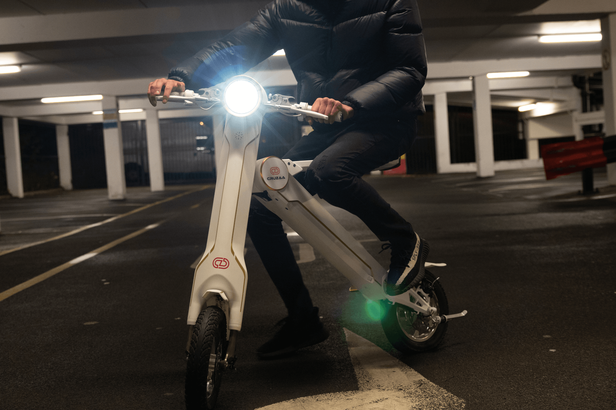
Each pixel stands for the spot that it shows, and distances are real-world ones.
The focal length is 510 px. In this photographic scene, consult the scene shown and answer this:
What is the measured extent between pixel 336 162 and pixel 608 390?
1.34m

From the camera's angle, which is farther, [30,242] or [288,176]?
[30,242]

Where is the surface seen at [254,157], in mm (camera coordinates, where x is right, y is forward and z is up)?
(-200, 1896, 177)

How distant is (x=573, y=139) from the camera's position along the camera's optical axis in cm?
2944

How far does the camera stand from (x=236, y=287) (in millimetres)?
1782

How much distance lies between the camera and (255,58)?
92.1 inches

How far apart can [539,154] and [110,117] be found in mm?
24721

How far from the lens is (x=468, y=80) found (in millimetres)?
24156

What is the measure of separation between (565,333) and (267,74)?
1713cm

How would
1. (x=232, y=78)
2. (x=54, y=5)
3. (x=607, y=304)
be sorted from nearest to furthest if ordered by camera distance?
(x=232, y=78)
(x=607, y=304)
(x=54, y=5)

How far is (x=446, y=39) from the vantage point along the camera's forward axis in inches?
582

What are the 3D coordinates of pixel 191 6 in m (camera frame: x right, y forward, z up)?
(-2.47, 10.73, 4.20)

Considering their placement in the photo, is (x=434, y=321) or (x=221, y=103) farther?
(x=434, y=321)

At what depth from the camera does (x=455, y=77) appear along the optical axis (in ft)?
64.8

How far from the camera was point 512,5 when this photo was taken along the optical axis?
10.7 meters

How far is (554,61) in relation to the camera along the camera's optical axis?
62.3ft

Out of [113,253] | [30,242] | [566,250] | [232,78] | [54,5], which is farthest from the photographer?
[54,5]

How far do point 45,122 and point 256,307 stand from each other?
27716 millimetres

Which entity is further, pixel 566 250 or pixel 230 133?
pixel 566 250

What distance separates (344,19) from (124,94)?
709 inches

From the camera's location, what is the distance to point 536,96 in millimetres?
25781

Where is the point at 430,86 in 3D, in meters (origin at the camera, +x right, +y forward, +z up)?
(5.85, 24.22, 5.65)

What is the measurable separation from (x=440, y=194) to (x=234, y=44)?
11536 millimetres
